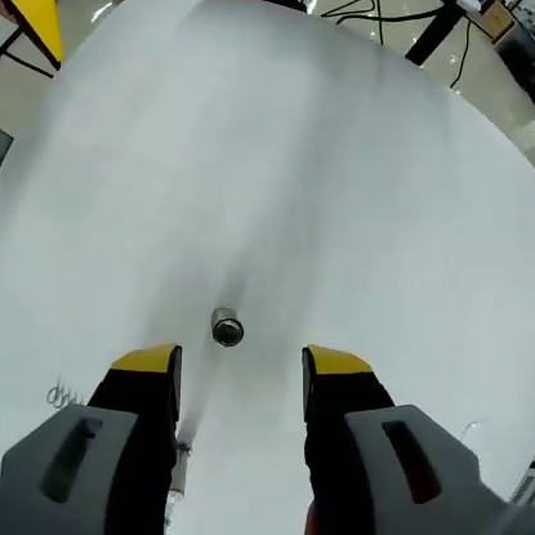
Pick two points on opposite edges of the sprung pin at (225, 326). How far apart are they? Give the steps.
Real size: about 1.5 cm
Endpoints: (211, 335), (238, 319)
Apparent size = sqrt((238 - 211)^2 + (335 - 319)^2) = 31 px
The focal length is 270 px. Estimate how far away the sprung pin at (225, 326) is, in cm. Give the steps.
Depth = focal length * real size / apparent size = 270 * 1.5 / 31 = 13.1 cm
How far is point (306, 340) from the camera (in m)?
0.182
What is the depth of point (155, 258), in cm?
18.4
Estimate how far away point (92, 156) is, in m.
0.195
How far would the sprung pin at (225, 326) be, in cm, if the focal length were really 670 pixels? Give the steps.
Depth = focal length * real size / apparent size = 670 * 1.5 / 31 = 32.4 cm
